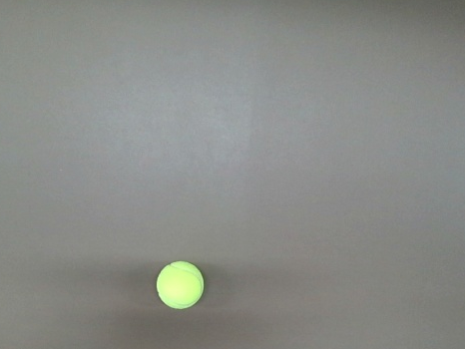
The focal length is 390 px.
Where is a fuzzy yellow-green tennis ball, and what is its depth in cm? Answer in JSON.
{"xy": [180, 280], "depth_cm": 49.6}
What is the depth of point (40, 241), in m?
0.560
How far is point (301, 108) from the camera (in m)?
0.534
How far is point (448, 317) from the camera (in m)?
0.581
